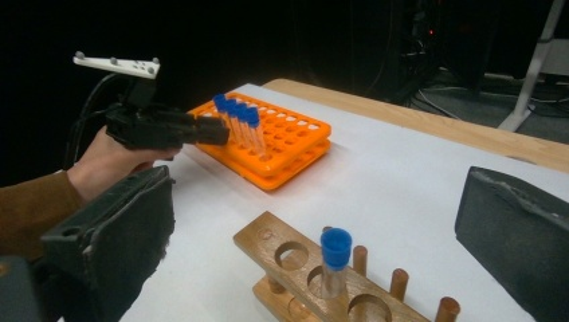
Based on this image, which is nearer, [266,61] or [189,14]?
[189,14]

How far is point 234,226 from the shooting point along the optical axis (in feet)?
1.116

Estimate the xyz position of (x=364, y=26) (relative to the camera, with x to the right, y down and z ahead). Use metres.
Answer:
(0.395, -0.662, 1.431)

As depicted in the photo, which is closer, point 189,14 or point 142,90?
point 142,90

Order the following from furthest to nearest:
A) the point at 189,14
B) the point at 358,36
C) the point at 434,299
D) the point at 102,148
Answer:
1. the point at 358,36
2. the point at 189,14
3. the point at 102,148
4. the point at 434,299

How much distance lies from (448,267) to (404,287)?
10.3 centimetres

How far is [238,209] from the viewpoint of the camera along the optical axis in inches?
14.22

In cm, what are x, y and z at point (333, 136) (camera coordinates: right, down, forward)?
(7.8, -3.9, 46.3)

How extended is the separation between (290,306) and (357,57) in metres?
1.514

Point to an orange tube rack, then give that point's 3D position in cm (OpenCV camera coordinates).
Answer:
(295, 144), at (1.5, -2.1, 37.2)

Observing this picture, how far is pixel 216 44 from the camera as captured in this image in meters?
1.318

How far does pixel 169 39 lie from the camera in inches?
44.61

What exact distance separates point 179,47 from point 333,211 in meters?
1.094

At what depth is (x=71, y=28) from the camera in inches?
34.14

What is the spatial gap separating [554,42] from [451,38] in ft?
2.047

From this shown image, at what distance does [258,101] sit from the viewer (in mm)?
497

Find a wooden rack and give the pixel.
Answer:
(282, 252)

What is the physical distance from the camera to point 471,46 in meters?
1.527

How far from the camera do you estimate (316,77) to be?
5.585 ft
